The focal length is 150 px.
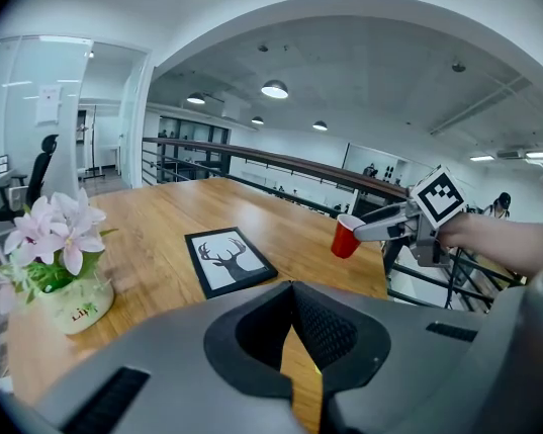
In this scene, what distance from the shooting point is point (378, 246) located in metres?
0.52

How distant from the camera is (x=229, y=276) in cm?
29.3

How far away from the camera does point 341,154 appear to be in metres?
5.03

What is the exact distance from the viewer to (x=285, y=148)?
5798 millimetres

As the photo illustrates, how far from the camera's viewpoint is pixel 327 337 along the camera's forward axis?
0.07 metres

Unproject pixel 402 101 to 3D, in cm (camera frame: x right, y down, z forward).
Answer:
(342.1, -308.5, 255.2)

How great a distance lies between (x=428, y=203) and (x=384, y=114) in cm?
573.8

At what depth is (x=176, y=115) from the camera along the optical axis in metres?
4.37

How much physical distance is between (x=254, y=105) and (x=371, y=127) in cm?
459.4

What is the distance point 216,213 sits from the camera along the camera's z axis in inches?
21.28

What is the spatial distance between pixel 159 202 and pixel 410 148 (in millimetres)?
6353

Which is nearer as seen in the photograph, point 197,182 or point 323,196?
point 197,182

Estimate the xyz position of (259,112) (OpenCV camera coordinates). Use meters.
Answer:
(-0.575, -4.245, 5.501)

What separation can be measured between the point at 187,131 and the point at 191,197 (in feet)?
21.31

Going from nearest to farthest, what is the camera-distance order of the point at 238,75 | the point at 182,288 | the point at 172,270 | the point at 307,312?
the point at 307,312 < the point at 182,288 < the point at 172,270 < the point at 238,75

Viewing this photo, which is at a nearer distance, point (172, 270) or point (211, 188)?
point (172, 270)

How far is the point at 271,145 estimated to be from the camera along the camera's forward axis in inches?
235.50

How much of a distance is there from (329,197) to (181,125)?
630.5cm

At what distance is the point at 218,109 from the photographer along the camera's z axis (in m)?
4.83

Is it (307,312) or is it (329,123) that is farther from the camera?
(329,123)

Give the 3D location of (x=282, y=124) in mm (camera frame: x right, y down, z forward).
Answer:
(385, -3678, 5496)

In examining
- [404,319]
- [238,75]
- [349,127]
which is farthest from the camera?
[349,127]

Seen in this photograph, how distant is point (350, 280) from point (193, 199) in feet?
2.08
